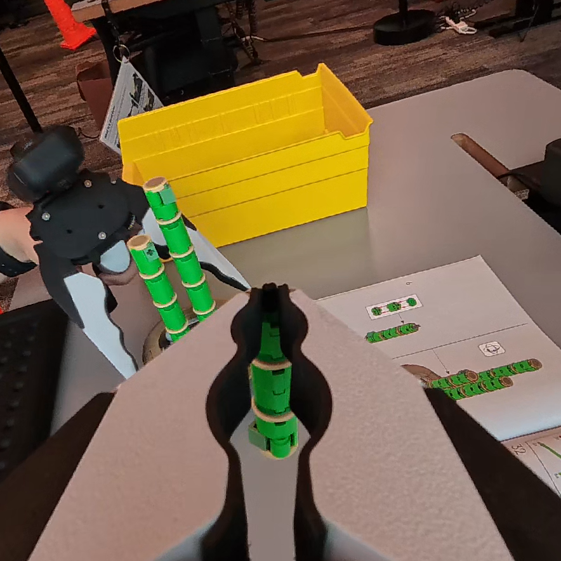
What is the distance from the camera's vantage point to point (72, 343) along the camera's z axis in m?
0.516

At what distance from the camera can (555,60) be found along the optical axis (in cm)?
258.5

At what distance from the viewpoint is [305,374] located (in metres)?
0.101

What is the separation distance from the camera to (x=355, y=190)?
58.8 centimetres

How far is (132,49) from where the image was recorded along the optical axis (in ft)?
6.253

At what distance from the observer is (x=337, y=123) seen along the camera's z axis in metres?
0.665

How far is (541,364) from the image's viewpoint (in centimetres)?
37.9
